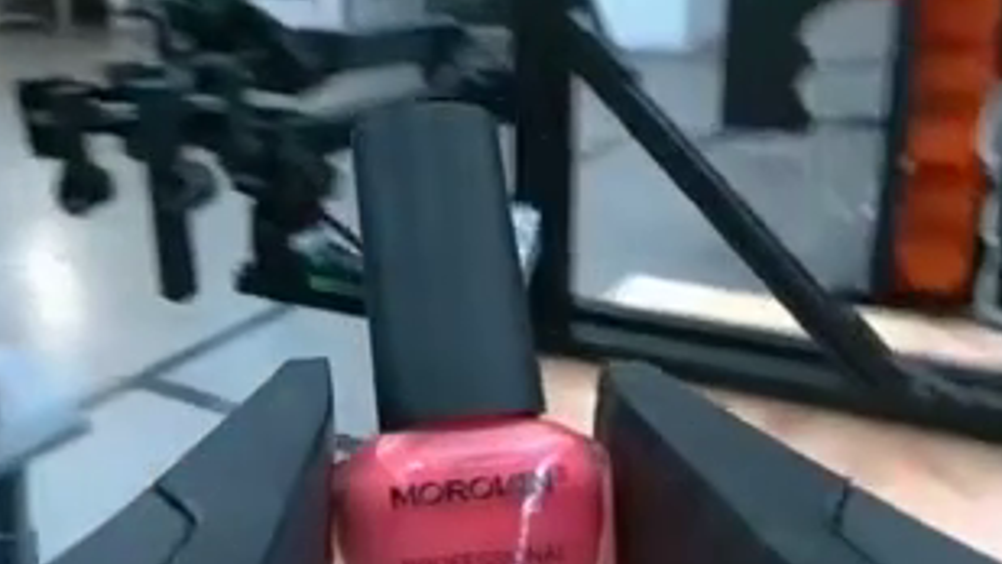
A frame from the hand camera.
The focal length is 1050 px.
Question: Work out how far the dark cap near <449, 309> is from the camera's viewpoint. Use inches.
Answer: 3.9 inches.

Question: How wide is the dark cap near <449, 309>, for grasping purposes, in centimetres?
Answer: The dark cap near <449, 309>: about 1.5 centimetres.

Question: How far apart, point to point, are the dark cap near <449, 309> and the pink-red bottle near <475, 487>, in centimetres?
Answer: Estimated: 1.7 centimetres.

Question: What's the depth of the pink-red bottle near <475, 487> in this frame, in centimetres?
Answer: Somewhere near 9.1 centimetres.

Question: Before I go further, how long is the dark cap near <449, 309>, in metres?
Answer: It comes to about 0.032 metres.

